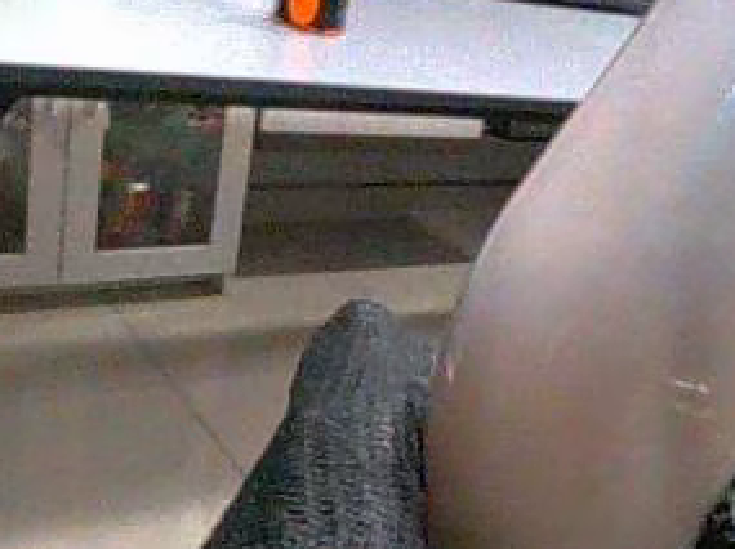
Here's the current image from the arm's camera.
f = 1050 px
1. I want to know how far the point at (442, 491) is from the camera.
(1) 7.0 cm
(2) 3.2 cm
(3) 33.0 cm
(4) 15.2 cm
(1) 7.0 cm
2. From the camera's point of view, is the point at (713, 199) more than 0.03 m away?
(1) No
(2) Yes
(2) Yes
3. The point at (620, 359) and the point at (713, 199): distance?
1.1 cm
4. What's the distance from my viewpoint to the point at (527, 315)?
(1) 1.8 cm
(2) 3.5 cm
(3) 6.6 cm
(3) 6.6 cm
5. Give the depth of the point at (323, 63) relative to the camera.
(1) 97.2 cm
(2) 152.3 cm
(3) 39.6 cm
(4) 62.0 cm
(1) 97.2 cm
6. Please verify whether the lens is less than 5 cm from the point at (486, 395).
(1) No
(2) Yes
(1) No
